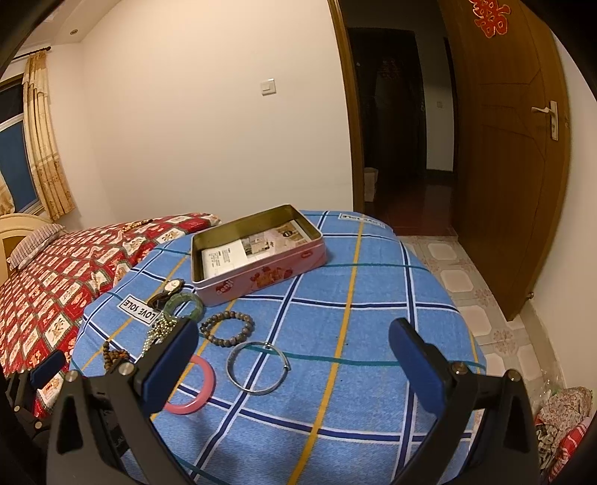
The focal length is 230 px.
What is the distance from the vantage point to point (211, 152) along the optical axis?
4.583 feet

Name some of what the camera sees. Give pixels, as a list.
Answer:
- open wooden door (503,149)
- silver bangle (258,366)
- tin (258,253)

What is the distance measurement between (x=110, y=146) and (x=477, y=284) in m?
3.026

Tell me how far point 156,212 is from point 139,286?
5.713 ft

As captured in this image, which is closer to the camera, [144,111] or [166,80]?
[166,80]

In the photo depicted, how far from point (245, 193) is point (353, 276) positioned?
1.366 meters

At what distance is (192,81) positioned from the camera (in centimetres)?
110.9

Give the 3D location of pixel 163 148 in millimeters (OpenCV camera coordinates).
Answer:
(-984, -817, 1418)

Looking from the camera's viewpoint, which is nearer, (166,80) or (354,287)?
(354,287)

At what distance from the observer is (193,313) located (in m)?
0.287

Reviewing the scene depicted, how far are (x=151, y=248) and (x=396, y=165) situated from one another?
2928 mm

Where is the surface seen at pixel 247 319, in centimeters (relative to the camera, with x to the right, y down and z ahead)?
(-5.5, 8.1, 27.7)

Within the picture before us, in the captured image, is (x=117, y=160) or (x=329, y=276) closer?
(x=329, y=276)

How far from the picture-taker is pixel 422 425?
13.1 centimetres

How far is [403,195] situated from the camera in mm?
2185

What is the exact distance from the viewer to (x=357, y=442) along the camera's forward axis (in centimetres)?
13.7

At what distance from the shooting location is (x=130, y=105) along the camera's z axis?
3.982ft

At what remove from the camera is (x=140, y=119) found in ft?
4.232
